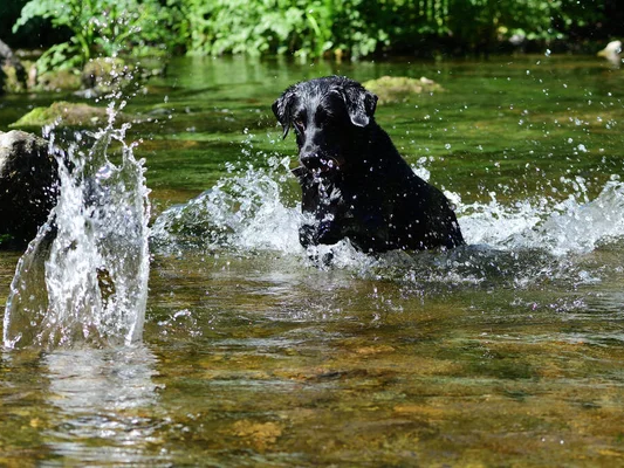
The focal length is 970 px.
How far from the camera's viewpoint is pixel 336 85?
21.2 feet

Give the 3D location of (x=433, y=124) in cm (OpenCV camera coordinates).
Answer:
(151, -136, 1207)

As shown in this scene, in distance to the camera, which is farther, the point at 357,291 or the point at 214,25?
the point at 214,25

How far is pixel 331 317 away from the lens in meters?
5.00

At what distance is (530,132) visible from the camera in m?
11.5

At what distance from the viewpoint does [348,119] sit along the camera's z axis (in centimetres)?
643

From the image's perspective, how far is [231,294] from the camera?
555cm

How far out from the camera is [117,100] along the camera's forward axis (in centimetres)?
1492

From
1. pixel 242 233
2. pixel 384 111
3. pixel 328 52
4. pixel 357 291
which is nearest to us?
pixel 357 291

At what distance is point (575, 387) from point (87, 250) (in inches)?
111

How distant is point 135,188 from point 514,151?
4487 mm

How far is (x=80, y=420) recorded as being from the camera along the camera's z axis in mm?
3430

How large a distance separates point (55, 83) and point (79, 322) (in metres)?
12.9

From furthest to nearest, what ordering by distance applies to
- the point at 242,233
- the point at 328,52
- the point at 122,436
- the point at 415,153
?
the point at 328,52, the point at 415,153, the point at 242,233, the point at 122,436

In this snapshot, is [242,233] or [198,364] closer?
[198,364]

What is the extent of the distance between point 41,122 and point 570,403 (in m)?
9.97

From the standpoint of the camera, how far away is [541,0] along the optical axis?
23862mm

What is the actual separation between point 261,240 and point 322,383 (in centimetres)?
334

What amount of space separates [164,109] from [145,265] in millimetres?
8919

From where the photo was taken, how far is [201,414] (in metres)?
3.49

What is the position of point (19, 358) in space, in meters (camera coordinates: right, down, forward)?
(-1.26, 0.54, 4.22)

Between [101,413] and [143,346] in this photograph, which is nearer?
[101,413]

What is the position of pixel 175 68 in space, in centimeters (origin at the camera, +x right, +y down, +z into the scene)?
(-293, -354, 2085)
